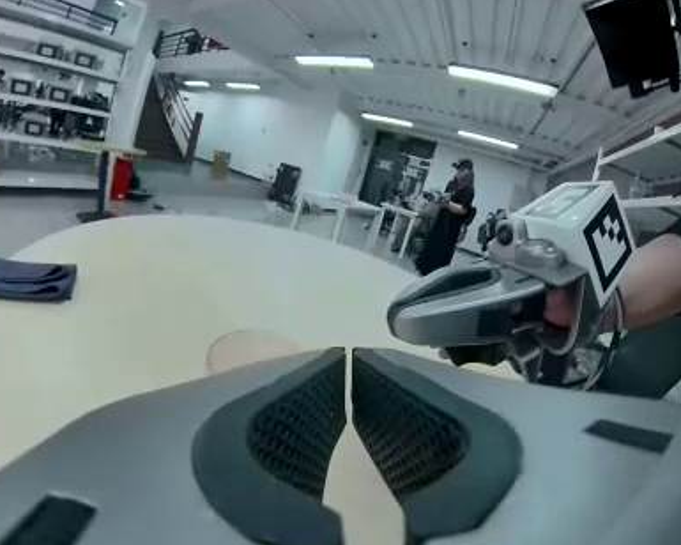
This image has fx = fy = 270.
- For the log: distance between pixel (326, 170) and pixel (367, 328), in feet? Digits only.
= 15.4
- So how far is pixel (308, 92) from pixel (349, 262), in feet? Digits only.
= 15.7
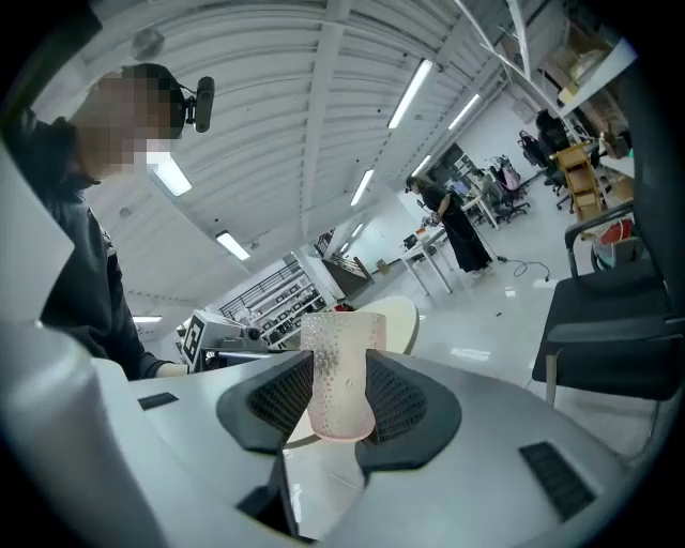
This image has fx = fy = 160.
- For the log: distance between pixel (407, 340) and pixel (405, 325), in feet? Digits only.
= 0.3
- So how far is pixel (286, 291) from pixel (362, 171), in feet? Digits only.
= 12.0
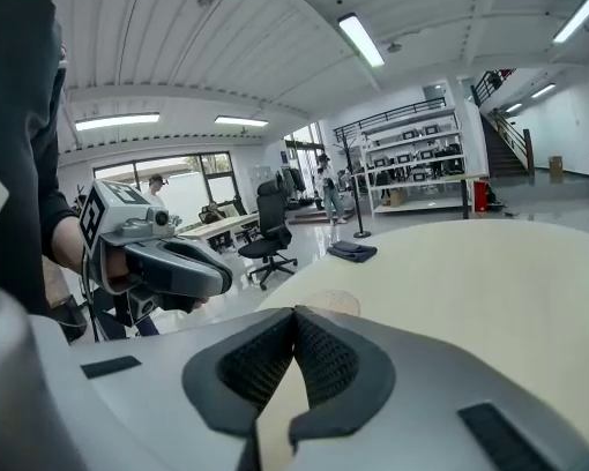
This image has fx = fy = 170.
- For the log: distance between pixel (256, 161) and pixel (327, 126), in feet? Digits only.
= 8.7
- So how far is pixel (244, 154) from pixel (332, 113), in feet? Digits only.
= 8.8
